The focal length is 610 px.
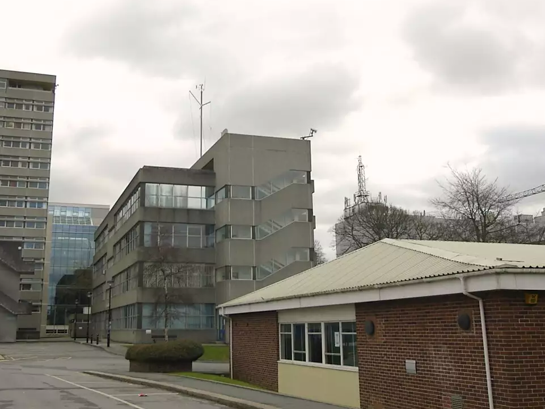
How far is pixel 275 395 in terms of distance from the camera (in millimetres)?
17680

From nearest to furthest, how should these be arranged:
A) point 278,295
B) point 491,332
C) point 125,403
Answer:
point 491,332
point 125,403
point 278,295

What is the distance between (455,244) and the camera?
58.5 feet

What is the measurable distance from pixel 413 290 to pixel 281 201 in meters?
43.0

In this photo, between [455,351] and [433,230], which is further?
[433,230]

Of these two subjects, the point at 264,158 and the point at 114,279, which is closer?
the point at 264,158

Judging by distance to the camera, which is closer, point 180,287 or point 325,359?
point 325,359

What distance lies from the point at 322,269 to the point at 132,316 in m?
37.8

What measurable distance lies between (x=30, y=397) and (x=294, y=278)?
34.3 feet

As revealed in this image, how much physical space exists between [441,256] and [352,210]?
65562mm

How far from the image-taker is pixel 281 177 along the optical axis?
56881 mm

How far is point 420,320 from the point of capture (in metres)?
13.5

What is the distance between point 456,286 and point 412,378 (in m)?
2.83

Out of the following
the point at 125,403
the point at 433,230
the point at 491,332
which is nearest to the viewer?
the point at 491,332

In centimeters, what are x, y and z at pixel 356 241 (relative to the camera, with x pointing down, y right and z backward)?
(327, 745, -5594)

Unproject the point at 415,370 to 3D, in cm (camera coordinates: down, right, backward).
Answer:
(354, 304, -1357)

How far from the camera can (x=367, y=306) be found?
15.4 meters

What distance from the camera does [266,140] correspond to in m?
57.1

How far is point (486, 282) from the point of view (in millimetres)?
11357

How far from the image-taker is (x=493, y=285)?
36.8 ft

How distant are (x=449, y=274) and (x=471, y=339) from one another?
127 cm

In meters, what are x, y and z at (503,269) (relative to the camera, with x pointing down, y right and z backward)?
(1.12, 4.00, -11.09)

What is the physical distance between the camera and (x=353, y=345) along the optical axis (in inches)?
640
